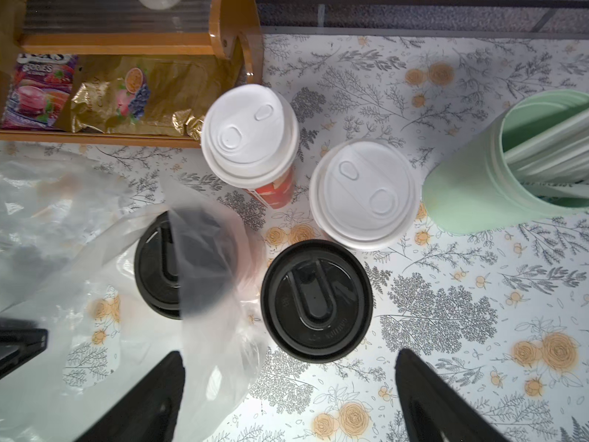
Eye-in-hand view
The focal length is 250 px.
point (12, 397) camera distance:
14.1in
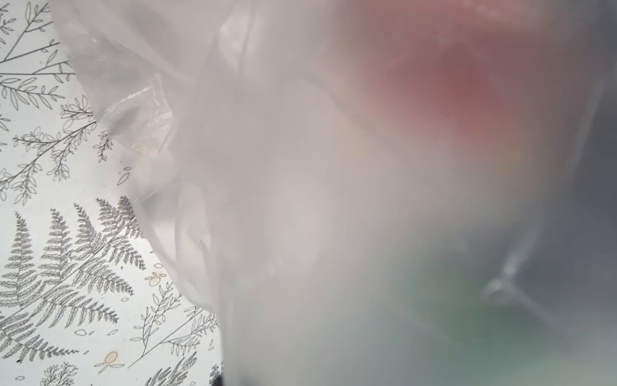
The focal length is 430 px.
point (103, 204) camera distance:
9.6in
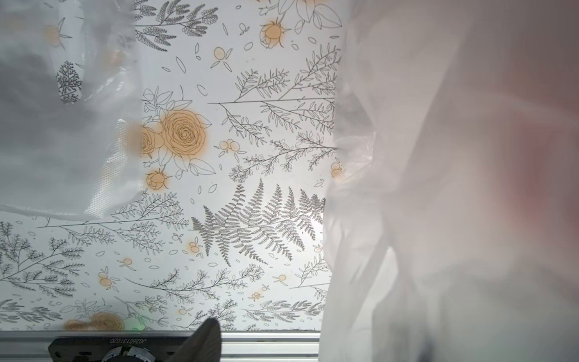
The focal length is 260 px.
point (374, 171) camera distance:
10.5in
